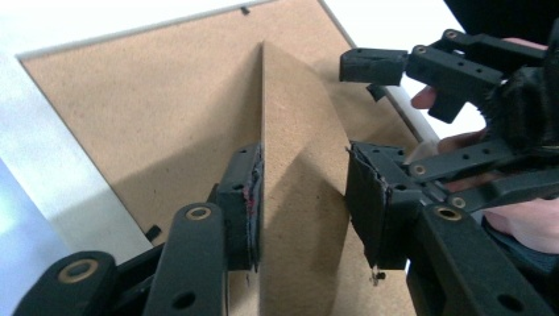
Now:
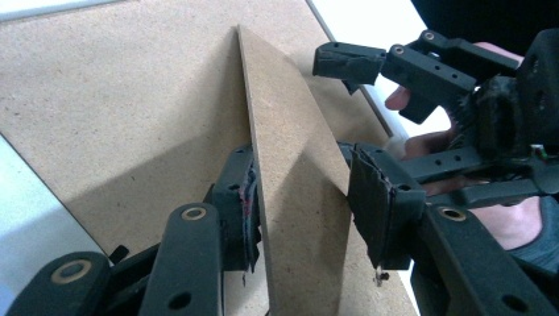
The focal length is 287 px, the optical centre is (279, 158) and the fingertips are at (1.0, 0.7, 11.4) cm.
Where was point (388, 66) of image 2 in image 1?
[411, 66]
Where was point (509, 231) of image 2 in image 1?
[556, 230]
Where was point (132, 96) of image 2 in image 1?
[170, 103]
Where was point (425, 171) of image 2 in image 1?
[451, 167]
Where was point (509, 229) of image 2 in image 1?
[556, 229]
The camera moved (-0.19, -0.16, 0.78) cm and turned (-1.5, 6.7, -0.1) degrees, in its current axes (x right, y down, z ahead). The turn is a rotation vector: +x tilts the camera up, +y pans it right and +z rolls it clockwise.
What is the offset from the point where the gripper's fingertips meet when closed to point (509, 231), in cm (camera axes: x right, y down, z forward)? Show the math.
Same point in image 1: (556, 230)
Lens distortion: too large to triangulate
Depth by eye ≈ 18.9 cm
Right of the camera ≈ 15.3 cm
Down from the camera ≈ 4.9 cm
From the fingertips = (right, down, depth) - fingertips = (15.3, 4.9, 18.9) - (1.0, 0.7, 11.4) = (14.3, 4.2, 7.5) cm
Would closing now pinch that exact spot? no
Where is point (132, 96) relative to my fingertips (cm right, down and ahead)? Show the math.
Same point in image 1: (170, 103)
Lens distortion: small
Corrected for the turn = (170, 103) rotated by (1.5, -6.7, 0.1) degrees = (129, 92)
Shift in y = 92 - 96 = -4 px, too small to triangulate
Depth by eye ≈ 13.7 cm
Right of the camera = (x - centre x) × depth / focal length = (132 - 279) × 13.7 / 287 = -7.0 cm
Down from the camera = (y - centre y) × depth / focal length = (96 - 158) × 13.7 / 287 = -3.0 cm
From the fingertips = (right, down, depth) - fingertips = (-7.0, -3.0, 13.7) - (1.0, 0.7, 11.4) = (-8.0, -3.7, 2.3) cm
Would closing now pinch that exact spot? no
